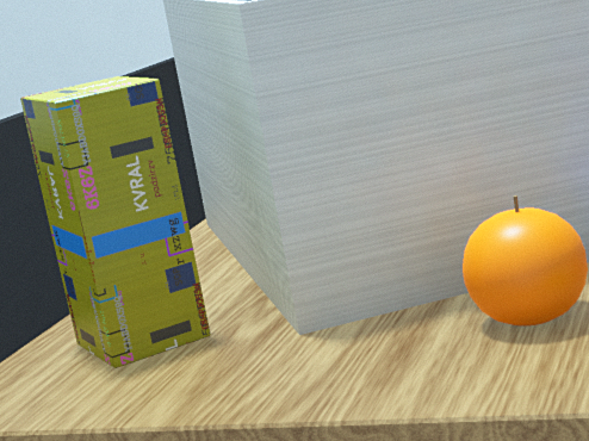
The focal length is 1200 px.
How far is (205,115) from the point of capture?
100.2cm

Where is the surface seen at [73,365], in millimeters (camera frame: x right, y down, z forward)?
(-149, 98, 821)

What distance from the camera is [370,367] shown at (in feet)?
2.351

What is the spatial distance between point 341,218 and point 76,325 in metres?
0.207

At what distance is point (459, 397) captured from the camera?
649 mm

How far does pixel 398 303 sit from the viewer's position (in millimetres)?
810

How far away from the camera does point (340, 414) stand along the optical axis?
2.155 ft

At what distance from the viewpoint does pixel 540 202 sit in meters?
0.820

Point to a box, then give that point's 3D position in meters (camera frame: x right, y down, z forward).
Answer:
(117, 217), at (-0.115, -0.002, 0.785)

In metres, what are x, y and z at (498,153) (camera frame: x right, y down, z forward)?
(0.138, -0.046, 0.806)

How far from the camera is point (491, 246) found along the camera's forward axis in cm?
71.2

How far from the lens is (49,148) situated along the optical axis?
0.793m

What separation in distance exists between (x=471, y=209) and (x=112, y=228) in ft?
0.785

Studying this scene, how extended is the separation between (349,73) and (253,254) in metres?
0.201
